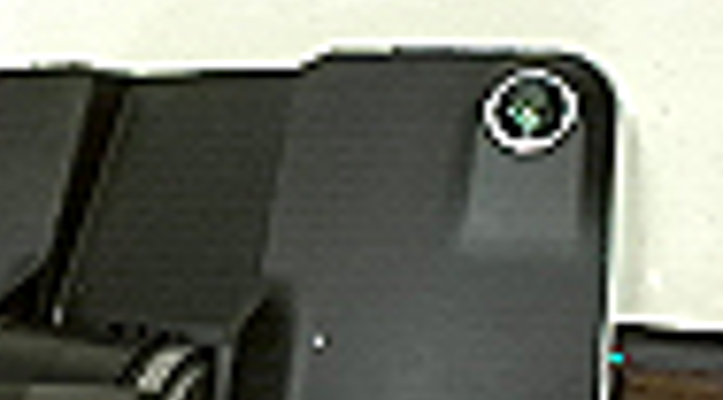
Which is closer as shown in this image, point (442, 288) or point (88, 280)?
point (442, 288)

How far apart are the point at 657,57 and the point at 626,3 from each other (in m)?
0.068

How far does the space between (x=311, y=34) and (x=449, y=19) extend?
6.45 inches

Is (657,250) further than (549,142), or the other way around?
(657,250)

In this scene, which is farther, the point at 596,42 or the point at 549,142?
the point at 596,42

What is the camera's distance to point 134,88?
625 mm

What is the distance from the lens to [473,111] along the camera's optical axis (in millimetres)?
487

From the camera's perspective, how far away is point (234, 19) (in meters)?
0.885

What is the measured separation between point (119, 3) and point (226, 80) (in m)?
0.423

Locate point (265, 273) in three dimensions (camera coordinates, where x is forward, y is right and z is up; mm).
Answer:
(483, -68, -52)

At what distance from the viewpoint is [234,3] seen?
890 millimetres

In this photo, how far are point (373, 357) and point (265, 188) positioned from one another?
172 millimetres

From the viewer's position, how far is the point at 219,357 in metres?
0.425

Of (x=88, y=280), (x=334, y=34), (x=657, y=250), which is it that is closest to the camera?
(x=88, y=280)

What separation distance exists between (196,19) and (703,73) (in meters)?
0.581

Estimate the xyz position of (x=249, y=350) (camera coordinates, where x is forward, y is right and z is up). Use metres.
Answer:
(0.443, -0.073, -0.098)

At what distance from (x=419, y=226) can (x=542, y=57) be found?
5.46 inches

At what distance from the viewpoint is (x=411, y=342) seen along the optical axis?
447 mm

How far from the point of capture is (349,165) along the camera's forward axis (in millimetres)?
497

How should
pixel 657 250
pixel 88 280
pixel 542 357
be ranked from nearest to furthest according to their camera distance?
pixel 542 357
pixel 88 280
pixel 657 250

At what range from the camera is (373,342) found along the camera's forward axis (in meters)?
0.452

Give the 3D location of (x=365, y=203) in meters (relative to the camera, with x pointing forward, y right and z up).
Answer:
(0.485, 0.002, -0.003)

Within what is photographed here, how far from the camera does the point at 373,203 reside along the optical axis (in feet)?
1.588
